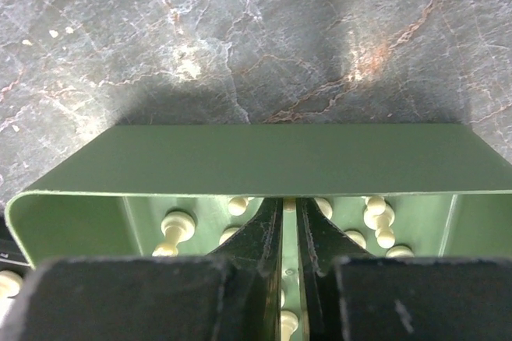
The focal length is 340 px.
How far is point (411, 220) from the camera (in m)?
0.18
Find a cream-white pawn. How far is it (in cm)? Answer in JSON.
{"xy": [178, 224], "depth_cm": 17.6}
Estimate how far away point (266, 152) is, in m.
0.13
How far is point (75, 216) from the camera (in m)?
0.14
